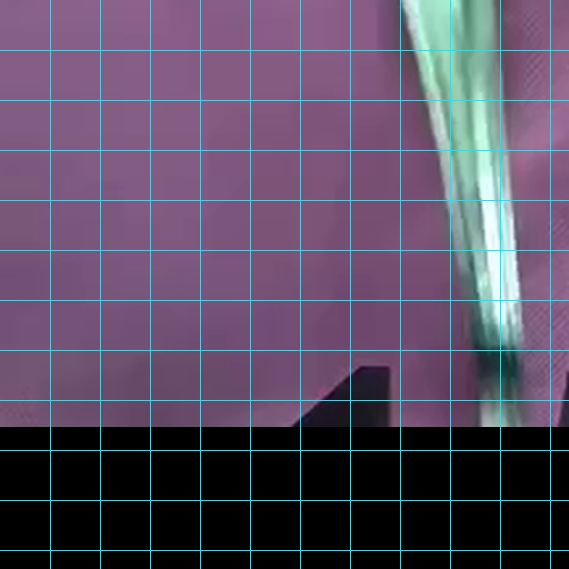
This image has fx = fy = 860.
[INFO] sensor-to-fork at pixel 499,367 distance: 11.3 cm.
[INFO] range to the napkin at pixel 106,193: 11.6 cm.
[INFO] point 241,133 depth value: 11.4 cm.
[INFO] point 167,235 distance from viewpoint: 11.6 cm.
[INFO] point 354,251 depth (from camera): 11.4 cm.
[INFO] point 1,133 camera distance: 11.5 cm.
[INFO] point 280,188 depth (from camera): 11.4 cm.
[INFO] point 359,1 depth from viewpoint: 11.1 cm.
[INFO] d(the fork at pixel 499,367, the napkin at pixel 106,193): 5.7 cm.
